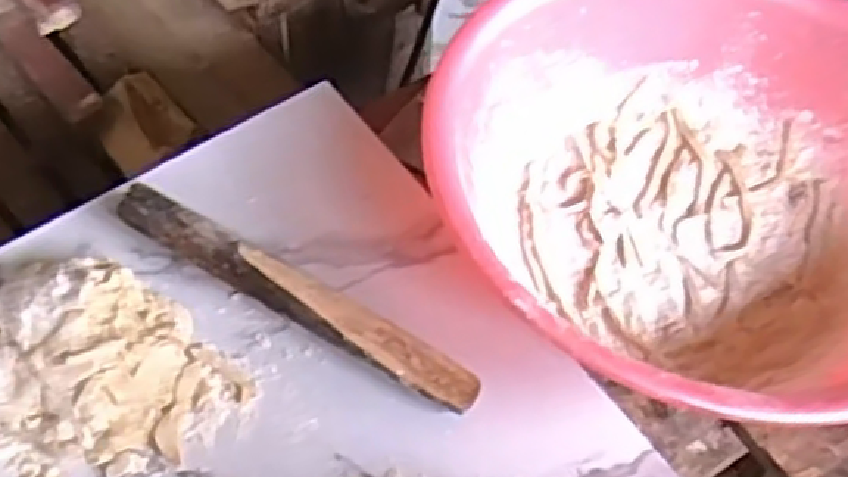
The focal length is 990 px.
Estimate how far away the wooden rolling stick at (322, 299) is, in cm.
73.1
